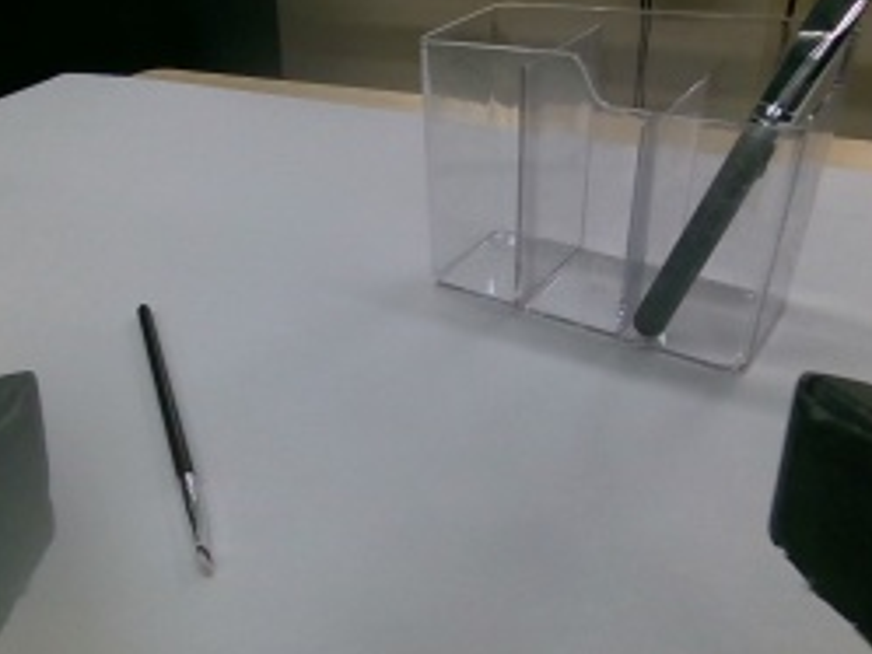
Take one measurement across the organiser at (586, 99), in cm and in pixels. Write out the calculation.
True size: about 11.4 cm
Edge pixels: (567, 322), (645, 10)
Size in the image = sqrt((645 - 567)^2 + (322 - 10)^2) = 322 px
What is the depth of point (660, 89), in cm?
27.7
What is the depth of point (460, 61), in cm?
25.9
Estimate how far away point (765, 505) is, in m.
0.21
